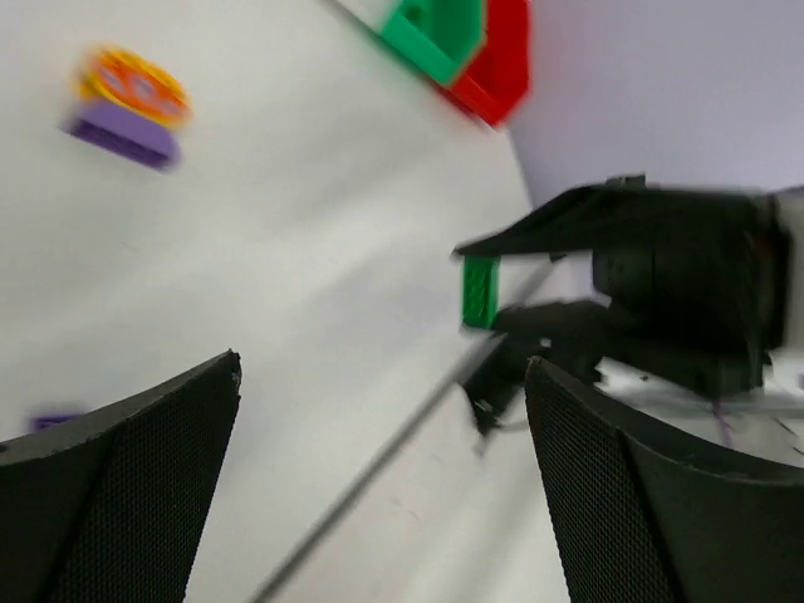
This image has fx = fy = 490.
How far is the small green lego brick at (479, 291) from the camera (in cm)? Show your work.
True size ≈ 3.5 cm
Edge pixels: (478, 328), (481, 259)
Size in the image = √((481 − 478)² + (328 − 259)²) = 69 px
Distance = focal length × true size ÷ size in the image = 490 × 3.5 ÷ 69 = 24.9 cm
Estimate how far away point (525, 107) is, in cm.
77.4
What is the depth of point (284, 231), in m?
0.437
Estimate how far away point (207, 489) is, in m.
0.126
